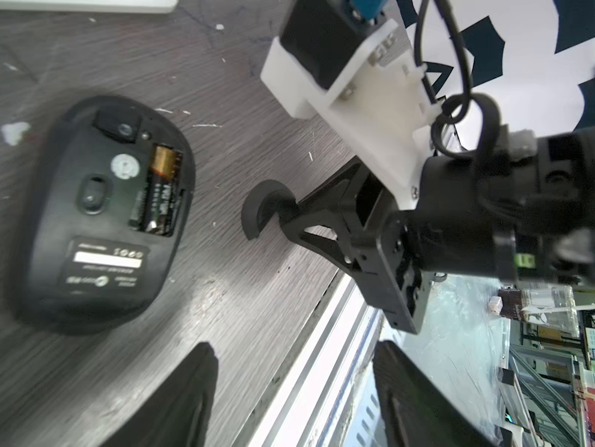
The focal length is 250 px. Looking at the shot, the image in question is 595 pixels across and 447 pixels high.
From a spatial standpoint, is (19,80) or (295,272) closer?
(19,80)

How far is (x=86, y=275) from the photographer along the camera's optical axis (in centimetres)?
9.5

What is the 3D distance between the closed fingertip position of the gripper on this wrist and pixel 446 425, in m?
0.052

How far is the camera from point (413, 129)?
11.2 cm

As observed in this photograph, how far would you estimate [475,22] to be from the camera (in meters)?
0.431

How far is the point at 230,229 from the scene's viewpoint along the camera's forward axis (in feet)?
0.549

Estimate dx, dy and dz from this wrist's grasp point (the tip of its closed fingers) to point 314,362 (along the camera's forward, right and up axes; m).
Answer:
(0.110, 0.016, -0.058)

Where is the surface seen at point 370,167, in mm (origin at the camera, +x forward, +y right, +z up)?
(105, 31, 22)

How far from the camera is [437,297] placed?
0.380m

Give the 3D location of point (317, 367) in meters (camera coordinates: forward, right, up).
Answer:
(0.209, 0.016, -0.110)

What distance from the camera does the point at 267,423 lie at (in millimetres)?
173

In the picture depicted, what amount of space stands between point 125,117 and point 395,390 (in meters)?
0.142

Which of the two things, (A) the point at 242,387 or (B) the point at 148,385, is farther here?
(A) the point at 242,387

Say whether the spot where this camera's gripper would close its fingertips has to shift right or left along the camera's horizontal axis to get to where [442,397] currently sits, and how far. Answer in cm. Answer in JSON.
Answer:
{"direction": "right", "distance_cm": 4.1}

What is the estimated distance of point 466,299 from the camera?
0.465m

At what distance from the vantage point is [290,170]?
209mm

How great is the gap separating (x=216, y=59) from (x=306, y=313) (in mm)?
192

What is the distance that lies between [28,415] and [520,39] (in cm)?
67.9

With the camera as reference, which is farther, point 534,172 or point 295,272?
point 295,272

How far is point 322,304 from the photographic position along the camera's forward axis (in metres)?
0.220

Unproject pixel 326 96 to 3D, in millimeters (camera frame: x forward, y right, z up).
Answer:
(95, 11, 46)

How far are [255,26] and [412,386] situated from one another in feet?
0.784

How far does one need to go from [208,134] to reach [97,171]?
0.078 metres

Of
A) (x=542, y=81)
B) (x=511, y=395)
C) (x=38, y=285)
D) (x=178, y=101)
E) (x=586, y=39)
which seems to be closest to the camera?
(x=38, y=285)

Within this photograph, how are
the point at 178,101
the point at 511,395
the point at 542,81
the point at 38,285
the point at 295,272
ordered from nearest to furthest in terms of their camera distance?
the point at 38,285
the point at 178,101
the point at 295,272
the point at 542,81
the point at 511,395

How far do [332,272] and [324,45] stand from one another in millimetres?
179

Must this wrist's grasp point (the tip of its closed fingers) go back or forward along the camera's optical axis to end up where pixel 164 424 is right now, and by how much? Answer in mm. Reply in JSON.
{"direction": "back", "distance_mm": 35}
